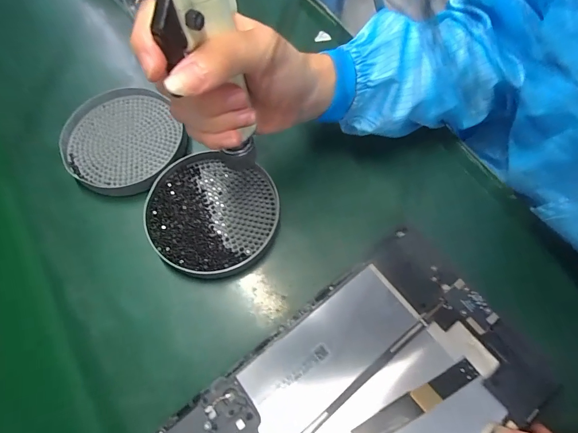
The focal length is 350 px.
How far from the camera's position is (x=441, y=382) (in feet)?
0.809

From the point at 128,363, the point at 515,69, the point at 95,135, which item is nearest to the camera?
the point at 128,363

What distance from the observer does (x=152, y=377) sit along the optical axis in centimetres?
26.5

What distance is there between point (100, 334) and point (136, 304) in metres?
0.033

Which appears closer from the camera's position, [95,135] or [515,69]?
[515,69]

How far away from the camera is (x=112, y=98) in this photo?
35.8 cm

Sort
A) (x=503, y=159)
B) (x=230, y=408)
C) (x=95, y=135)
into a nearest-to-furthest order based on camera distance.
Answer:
(x=230, y=408) < (x=95, y=135) < (x=503, y=159)

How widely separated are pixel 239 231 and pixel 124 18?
1.099ft

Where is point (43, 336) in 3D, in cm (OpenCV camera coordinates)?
(-19.2, 9.4, 27.1)

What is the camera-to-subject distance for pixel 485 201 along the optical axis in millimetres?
335

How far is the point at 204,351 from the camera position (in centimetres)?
27.5

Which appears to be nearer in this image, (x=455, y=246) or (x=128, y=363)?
(x=128, y=363)

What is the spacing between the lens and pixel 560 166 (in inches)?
10.40

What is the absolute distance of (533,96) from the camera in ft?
0.884

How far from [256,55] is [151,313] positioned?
213mm

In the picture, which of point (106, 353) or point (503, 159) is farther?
point (503, 159)

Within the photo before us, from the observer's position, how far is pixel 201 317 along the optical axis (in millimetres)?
288

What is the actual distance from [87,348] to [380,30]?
342mm

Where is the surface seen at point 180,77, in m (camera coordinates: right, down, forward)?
(-0.056, -0.072, 0.178)

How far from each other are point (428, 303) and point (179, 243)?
0.205 meters

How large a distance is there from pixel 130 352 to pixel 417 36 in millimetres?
339

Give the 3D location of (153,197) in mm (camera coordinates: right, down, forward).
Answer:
(-121, -18, 311)

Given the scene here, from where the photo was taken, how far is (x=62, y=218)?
317 mm
